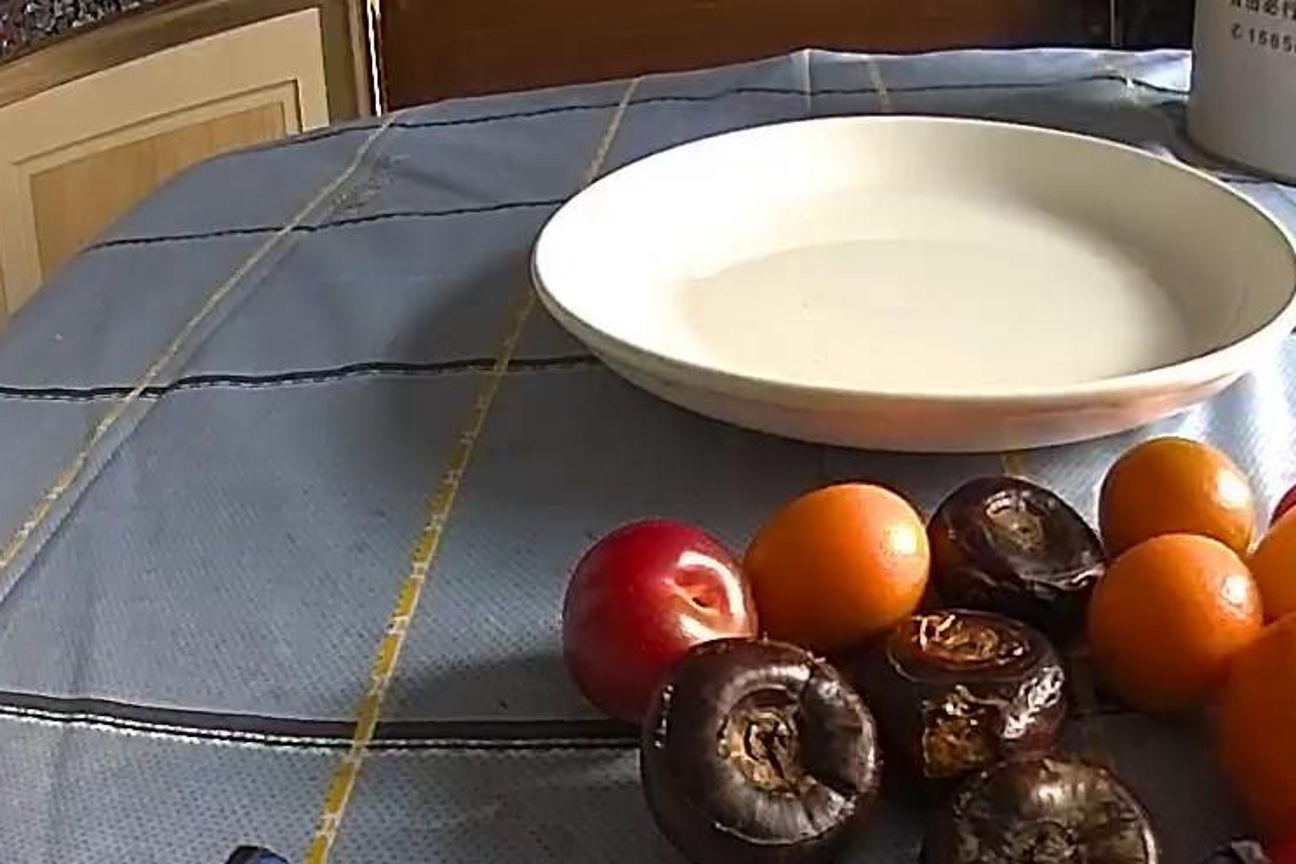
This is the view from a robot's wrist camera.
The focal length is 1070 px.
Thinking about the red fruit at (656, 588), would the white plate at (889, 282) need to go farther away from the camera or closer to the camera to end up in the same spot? closer
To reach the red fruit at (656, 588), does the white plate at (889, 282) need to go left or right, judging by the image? left
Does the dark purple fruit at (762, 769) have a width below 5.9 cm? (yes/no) yes
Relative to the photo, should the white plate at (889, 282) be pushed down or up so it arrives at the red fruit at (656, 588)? down
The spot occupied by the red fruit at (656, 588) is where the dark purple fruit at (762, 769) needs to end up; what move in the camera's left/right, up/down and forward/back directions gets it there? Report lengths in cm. left by 2.0 cm, up by 3.1 cm, forward by 2.2 cm
